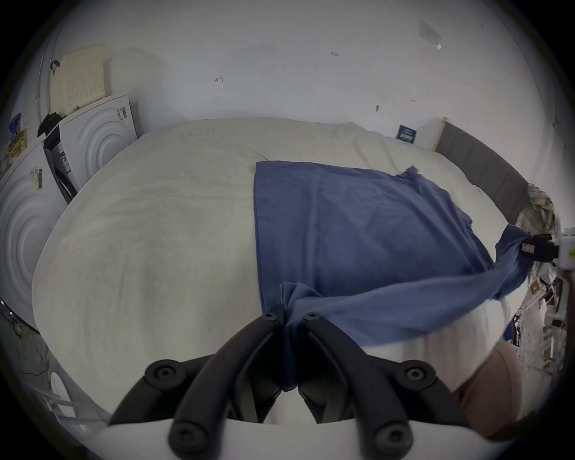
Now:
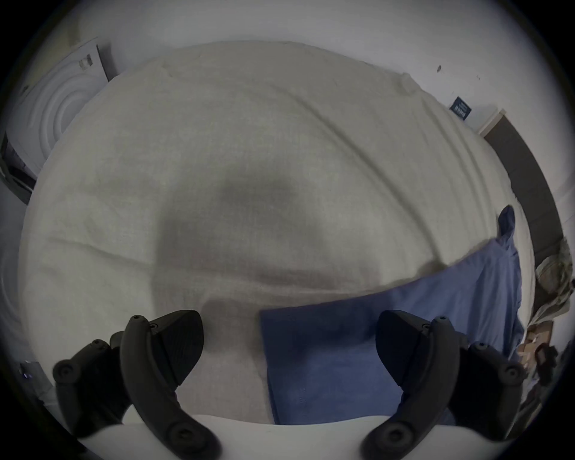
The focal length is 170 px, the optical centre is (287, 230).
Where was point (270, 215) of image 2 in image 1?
[245, 184]
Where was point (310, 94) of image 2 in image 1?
[266, 151]
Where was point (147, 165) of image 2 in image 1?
[199, 174]
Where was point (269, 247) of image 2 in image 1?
[244, 190]
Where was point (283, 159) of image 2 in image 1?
[251, 172]
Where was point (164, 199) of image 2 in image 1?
[209, 182]
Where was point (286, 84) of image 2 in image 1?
[256, 147]
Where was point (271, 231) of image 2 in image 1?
[245, 187]
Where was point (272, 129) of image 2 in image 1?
[248, 164]
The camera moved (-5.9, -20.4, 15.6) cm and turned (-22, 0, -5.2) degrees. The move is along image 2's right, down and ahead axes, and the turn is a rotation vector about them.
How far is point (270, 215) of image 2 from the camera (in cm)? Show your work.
In image 1: (245, 184)
Lens distortion: small
With the camera's turn undone = (245, 184) rotated by (22, 0, 5.2) degrees = (245, 96)
Parallax in y = 96 - 215 = -119 px
Pixels from centre = 96 - 230 = -134 px
Depth = (focal length * move down - pixels from centre * move ahead) / parallax = (170 * (-20.4) - (-134) * 15.6) / (-119) = (-3468 - (-2090.4)) / (-119) = -1377.6 / (-119) = 11.6 cm
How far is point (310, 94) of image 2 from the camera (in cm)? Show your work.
In image 1: (266, 151)
Lens distortion: too large to triangulate
Depth: about 16.8 cm
